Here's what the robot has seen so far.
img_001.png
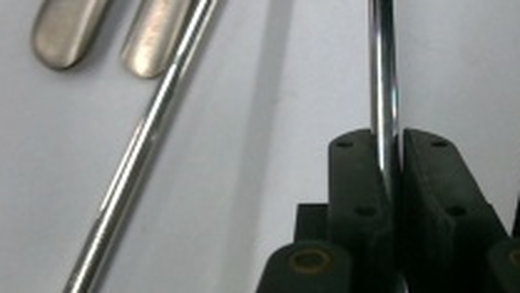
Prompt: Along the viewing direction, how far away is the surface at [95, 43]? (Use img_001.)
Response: 15.9 centimetres

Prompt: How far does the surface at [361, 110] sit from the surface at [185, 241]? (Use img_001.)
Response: 6.4 centimetres

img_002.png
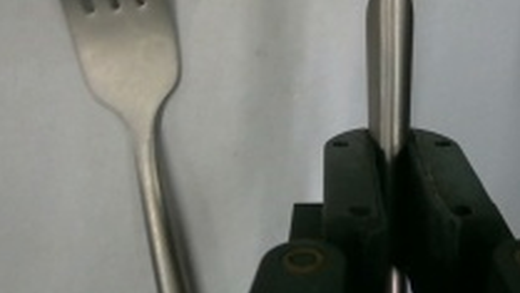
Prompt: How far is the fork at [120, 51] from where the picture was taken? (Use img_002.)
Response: 13.7 centimetres

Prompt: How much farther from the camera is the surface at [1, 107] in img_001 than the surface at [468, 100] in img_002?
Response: 2.7 centimetres

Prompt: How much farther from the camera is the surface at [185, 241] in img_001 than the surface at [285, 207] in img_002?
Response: 2.2 centimetres

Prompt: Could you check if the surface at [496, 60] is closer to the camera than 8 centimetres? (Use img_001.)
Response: no

